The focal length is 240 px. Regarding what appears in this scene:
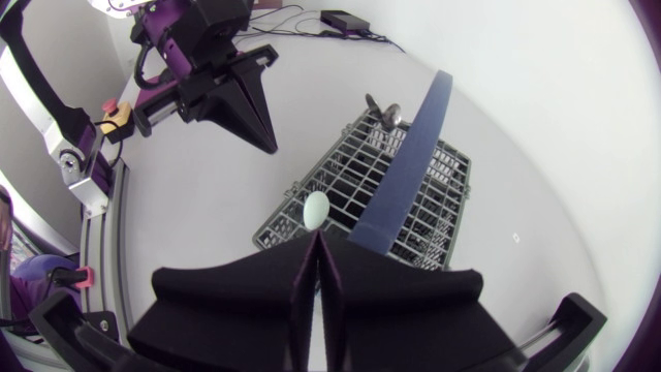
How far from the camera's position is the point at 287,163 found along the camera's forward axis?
0.38 metres

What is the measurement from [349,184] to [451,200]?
103 mm

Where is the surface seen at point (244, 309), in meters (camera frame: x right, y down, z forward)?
(-0.014, 0.026, 0.037)

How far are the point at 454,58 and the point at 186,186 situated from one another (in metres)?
0.79

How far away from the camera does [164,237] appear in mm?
277

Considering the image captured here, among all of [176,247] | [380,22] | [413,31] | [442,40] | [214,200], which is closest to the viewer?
[176,247]

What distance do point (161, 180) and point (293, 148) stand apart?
24.2cm

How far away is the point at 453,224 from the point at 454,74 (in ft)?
2.10

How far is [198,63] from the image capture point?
6.16 inches

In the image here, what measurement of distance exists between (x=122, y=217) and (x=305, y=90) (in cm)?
45.9

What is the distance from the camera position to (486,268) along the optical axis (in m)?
0.28

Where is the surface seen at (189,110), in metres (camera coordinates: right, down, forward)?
(-0.104, -0.051, 0.160)

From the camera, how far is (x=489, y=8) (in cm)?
39.2

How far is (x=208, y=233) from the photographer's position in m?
0.29

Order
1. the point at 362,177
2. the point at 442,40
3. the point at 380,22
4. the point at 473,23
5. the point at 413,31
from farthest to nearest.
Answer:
the point at 380,22
the point at 413,31
the point at 442,40
the point at 473,23
the point at 362,177

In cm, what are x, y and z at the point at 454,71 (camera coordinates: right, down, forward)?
(42.7, -32.7, 60.9)

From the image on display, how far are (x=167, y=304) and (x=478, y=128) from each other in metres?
0.66

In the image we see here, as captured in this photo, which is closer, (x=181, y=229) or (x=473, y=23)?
(x=181, y=229)

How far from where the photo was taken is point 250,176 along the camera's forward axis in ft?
1.17

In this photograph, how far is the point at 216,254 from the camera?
27.4cm

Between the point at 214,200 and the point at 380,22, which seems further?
the point at 380,22

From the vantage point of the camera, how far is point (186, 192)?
0.33 metres

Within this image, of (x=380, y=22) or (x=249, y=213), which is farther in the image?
(x=380, y=22)
